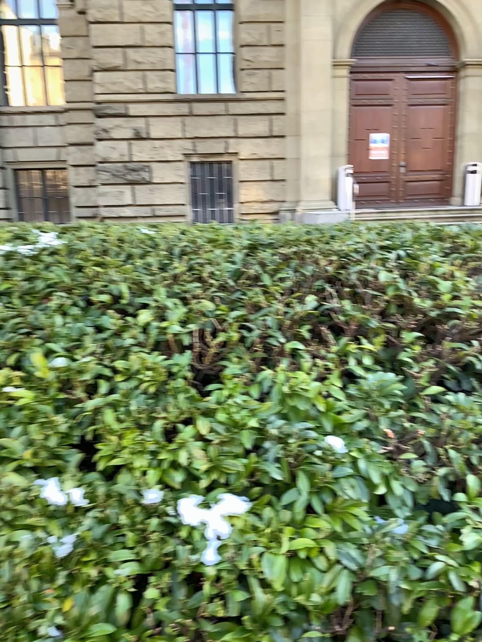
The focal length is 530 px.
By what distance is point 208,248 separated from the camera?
2328mm

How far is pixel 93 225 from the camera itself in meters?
2.51

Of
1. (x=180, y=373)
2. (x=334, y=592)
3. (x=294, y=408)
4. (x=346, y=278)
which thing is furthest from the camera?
(x=346, y=278)

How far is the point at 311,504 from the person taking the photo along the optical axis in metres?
1.37

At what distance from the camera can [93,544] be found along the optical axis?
4.22 feet

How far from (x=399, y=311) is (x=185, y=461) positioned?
4.21ft

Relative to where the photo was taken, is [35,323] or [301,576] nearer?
[301,576]

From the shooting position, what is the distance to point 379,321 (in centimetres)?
234

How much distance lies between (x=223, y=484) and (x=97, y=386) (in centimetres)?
50

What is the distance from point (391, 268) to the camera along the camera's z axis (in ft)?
7.59

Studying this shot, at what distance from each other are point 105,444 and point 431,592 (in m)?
0.90

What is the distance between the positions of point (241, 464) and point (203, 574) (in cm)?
28

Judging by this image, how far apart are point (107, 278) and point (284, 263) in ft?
2.44

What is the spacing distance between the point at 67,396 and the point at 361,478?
2.92ft

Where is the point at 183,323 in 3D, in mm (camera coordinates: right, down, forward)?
(-207, 35, 1937)

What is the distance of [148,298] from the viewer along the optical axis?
1.97 m

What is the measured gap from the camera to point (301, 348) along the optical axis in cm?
183

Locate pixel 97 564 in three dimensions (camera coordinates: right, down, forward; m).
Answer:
(-0.33, 0.59, 1.25)

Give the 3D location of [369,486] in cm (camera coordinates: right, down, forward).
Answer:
(34, 46, 141)

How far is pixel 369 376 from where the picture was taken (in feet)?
5.45

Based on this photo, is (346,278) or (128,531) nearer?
(128,531)

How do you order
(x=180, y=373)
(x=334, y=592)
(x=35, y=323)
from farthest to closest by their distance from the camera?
1. (x=35, y=323)
2. (x=180, y=373)
3. (x=334, y=592)

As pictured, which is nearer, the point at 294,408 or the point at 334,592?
the point at 334,592
